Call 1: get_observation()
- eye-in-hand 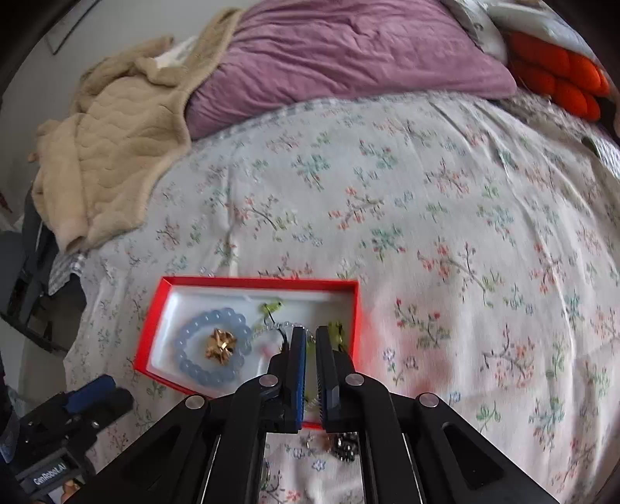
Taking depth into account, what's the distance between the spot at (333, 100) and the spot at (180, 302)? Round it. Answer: 43 cm
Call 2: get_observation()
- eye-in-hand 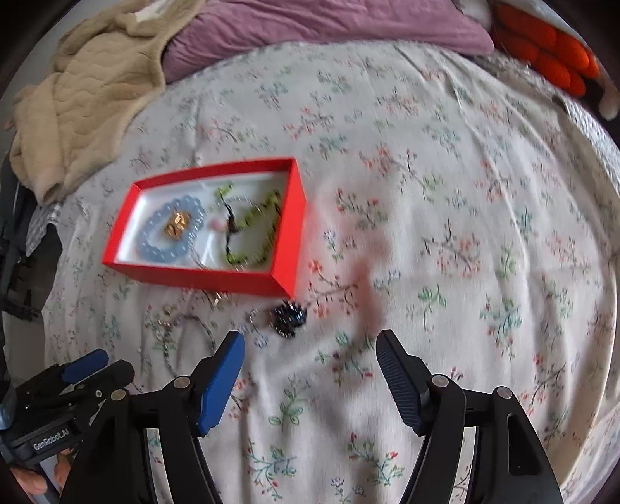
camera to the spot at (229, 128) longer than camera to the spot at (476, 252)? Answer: Yes
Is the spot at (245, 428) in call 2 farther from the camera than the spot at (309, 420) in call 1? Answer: Yes
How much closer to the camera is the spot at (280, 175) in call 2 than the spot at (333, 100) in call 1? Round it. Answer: 20 cm
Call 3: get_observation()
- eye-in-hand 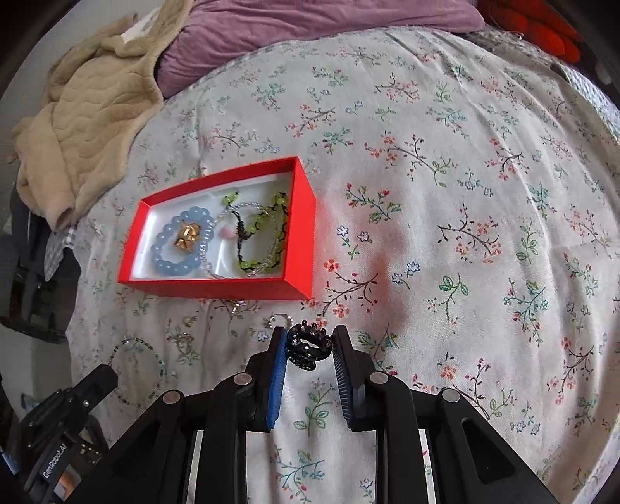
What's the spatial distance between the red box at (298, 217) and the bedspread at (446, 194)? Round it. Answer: 13 cm
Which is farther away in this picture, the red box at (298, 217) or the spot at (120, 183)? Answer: The spot at (120, 183)
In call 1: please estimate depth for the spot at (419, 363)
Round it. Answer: 16 cm
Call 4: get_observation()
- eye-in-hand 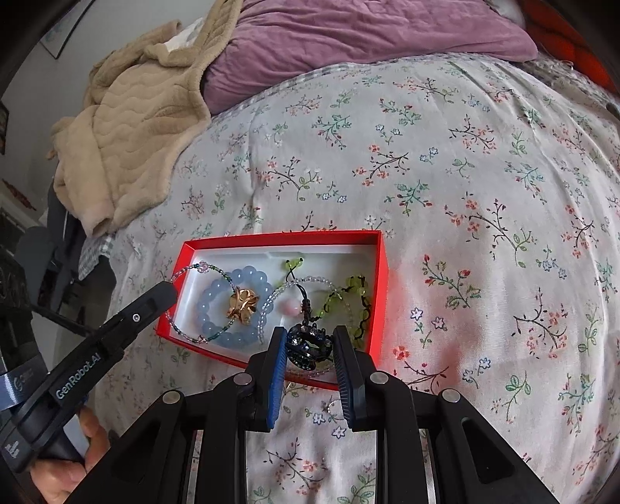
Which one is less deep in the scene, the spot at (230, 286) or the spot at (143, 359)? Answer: The spot at (230, 286)
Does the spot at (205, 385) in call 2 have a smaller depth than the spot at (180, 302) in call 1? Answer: Yes
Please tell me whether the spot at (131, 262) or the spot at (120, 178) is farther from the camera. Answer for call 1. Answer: The spot at (120, 178)
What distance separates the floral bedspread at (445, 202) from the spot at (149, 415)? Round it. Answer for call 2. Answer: 25 cm
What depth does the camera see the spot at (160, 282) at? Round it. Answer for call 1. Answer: 20 cm
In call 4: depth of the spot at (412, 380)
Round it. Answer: 14 cm
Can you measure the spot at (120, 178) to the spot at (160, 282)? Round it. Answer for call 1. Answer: 45 cm
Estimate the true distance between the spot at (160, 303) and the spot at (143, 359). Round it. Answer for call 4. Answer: 20 cm
